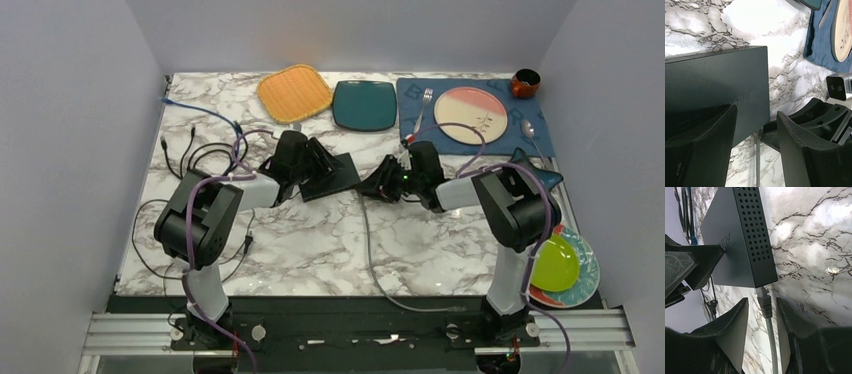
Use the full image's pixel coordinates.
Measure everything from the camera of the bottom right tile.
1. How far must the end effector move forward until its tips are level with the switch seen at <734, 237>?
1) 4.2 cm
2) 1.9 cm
1
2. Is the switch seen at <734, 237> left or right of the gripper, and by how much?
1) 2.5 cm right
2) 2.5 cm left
2
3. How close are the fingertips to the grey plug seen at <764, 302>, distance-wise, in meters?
0.006 m
